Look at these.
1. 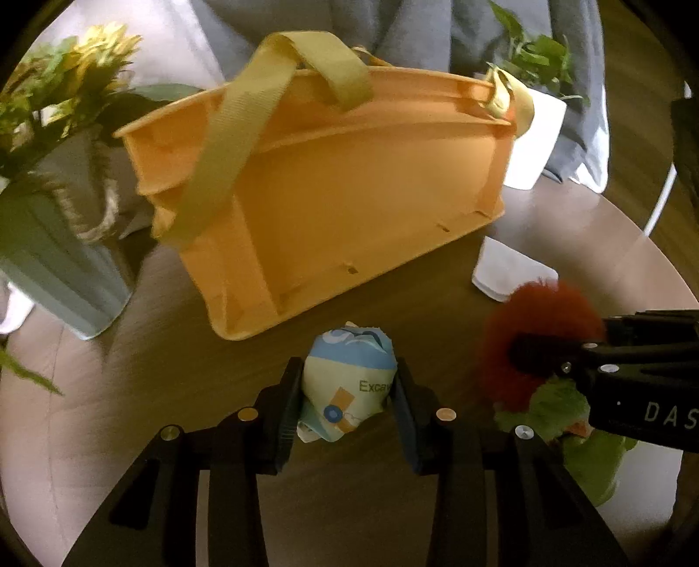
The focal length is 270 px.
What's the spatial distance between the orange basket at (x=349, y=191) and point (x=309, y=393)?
It's about 10.5 cm.
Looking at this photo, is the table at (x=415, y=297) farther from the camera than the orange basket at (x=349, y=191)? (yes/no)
yes
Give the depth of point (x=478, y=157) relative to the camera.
It's roughly 17.5 cm from the lens.
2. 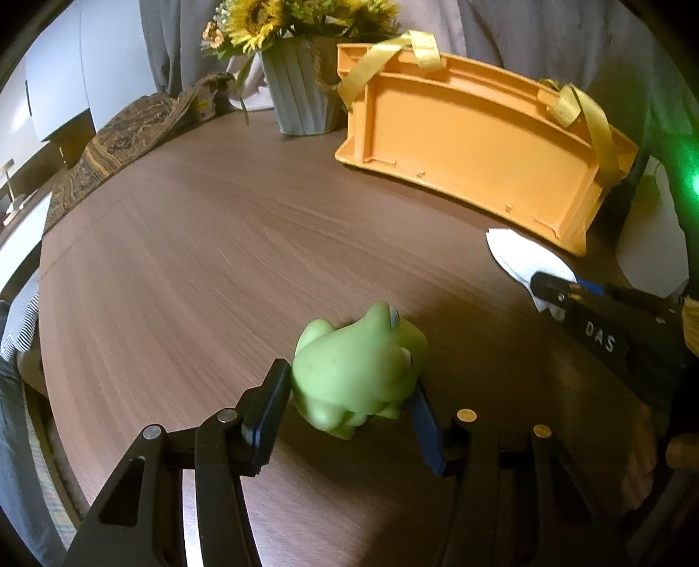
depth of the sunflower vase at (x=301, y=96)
It's roughly 29.6 cm from the lens.
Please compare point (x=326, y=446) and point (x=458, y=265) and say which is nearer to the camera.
That's point (x=326, y=446).
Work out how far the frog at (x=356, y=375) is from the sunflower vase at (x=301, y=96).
Straight line: 37.6 cm.
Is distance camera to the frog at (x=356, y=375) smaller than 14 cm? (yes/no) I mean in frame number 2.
yes
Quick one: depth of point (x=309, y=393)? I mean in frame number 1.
It's about 10.2 cm away.
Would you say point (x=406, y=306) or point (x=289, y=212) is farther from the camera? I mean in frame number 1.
Point (x=406, y=306) is deeper.
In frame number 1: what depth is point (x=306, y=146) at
It's 10.5 cm away.
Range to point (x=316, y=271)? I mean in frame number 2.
17.8 cm.
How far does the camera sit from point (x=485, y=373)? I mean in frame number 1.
I'd say 12.1 cm.
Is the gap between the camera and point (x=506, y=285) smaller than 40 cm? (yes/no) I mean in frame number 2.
yes
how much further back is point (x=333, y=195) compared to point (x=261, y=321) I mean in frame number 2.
The gap is 8.5 cm.
